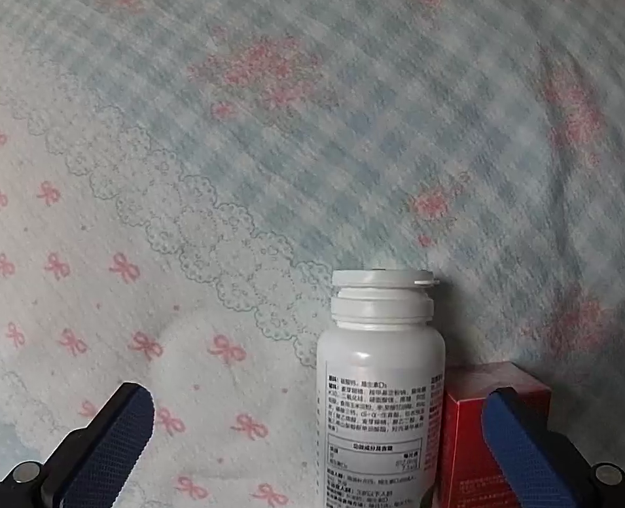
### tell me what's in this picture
a white bottle with a printed label stands beside a red box on patterned fabric, with two dark gripper fingers at the bottom corners.

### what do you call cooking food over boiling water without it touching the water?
steaming

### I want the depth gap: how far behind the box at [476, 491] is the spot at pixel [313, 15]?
roughly 0.053 m

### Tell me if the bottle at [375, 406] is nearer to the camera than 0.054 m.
no

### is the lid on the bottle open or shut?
it's shut

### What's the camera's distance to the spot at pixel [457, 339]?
roughly 0.178 m

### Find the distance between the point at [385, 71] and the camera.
roughly 0.182 m

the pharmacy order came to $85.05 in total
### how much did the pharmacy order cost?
the pharmacy order cost $85.05.

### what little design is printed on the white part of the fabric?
it has small pink bows scattered across it.

